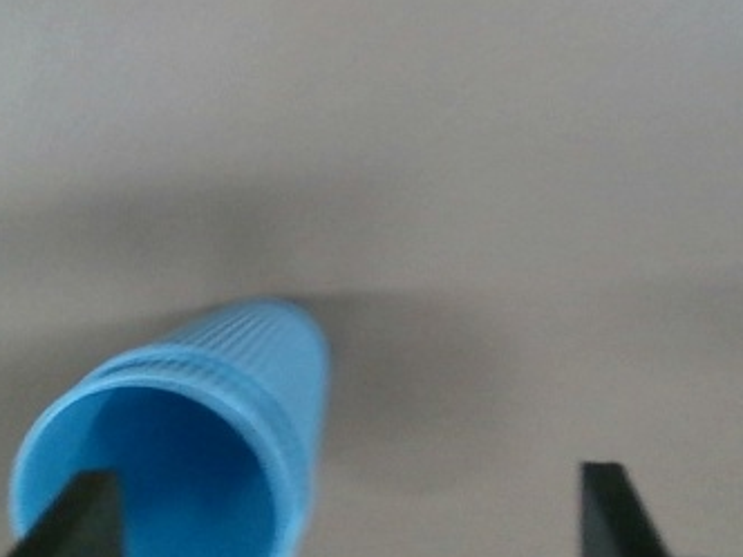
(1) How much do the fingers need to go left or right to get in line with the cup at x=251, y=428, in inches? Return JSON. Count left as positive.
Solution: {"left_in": 1.2}
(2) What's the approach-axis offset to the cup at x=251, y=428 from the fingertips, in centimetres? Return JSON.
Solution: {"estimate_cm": 6.6}
